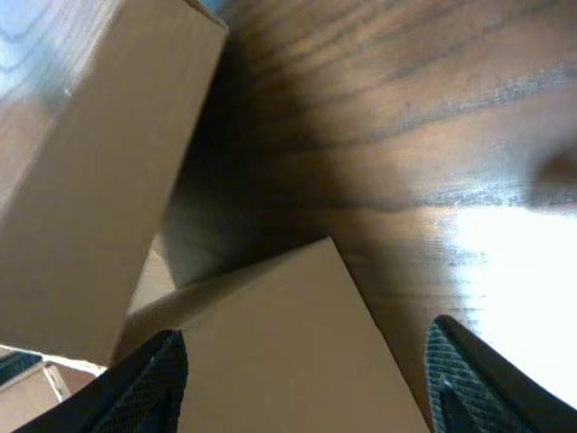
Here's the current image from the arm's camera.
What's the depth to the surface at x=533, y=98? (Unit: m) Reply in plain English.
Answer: Maybe 0.098 meters.
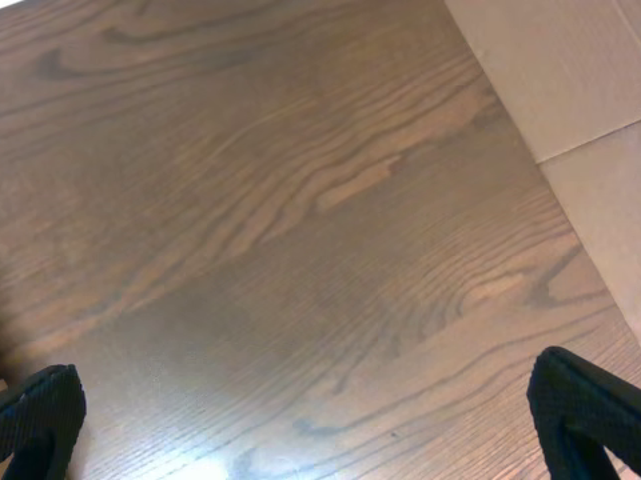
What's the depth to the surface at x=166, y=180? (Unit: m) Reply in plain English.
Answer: Maybe 0.450 meters.
